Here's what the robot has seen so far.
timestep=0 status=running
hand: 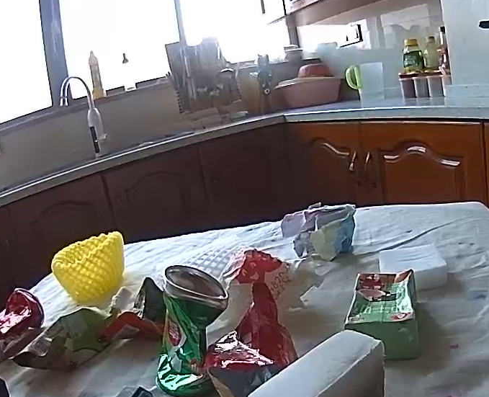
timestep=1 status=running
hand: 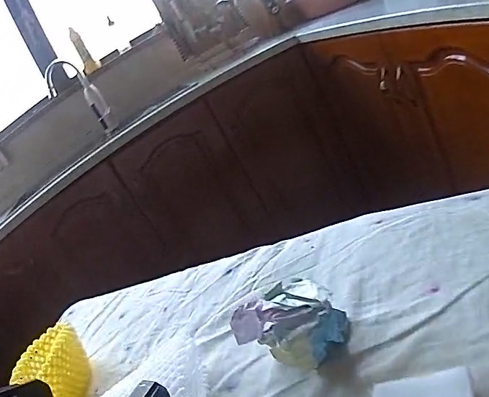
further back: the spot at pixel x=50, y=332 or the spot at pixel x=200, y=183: spot at pixel x=200, y=183
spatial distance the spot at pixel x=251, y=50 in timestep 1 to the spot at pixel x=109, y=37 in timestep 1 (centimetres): 69.6
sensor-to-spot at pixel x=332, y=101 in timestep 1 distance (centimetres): 139.6
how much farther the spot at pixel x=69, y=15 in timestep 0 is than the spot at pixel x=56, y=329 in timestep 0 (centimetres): 159.4
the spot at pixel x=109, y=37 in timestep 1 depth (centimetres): 179.8
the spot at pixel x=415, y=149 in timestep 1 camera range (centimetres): 111.4
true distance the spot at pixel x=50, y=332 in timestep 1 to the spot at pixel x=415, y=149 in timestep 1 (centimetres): 98.2
